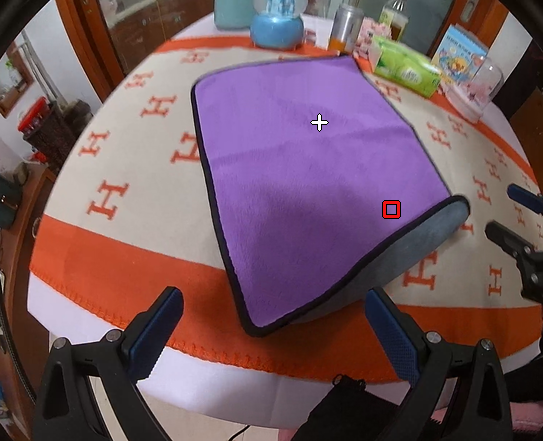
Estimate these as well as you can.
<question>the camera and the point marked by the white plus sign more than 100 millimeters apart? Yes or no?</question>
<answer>yes</answer>
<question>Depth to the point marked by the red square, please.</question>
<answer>It's 209 millimeters away.</answer>
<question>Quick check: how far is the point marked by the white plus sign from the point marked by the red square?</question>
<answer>Close to 131 millimeters.</answer>
